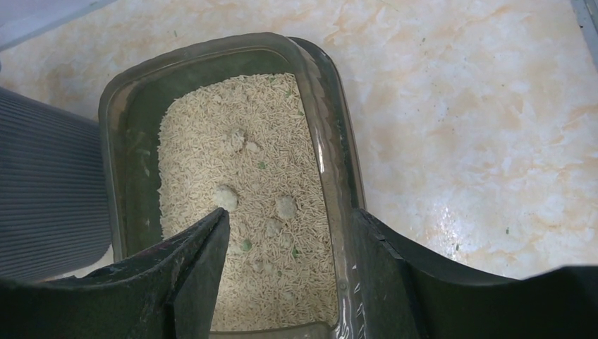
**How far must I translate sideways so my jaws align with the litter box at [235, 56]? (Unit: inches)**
That's 2.1 inches left.

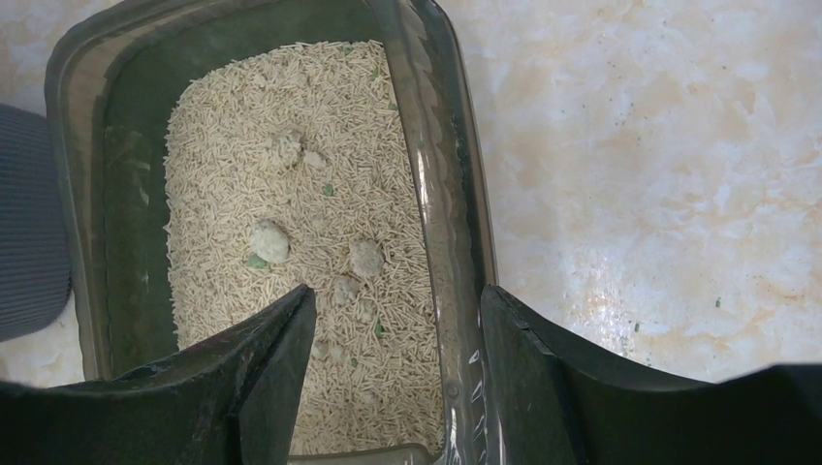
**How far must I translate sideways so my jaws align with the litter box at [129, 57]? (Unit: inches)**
That's 6.8 inches left.

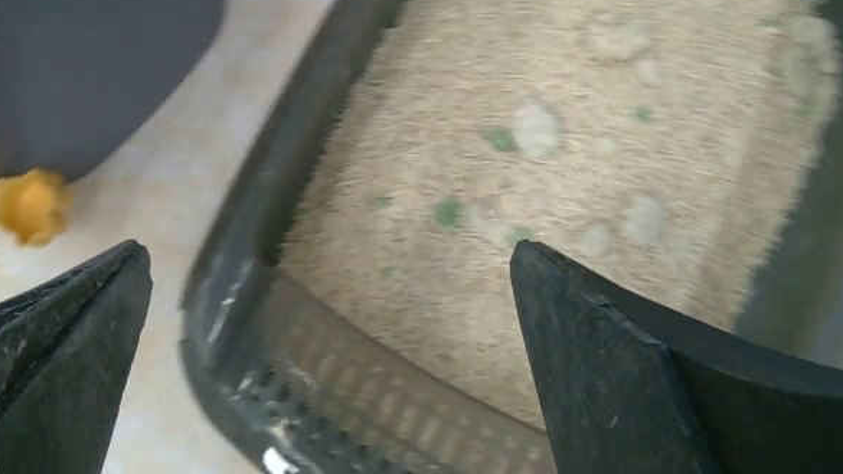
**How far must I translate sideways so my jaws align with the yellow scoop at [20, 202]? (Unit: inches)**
That's 6.8 inches left.

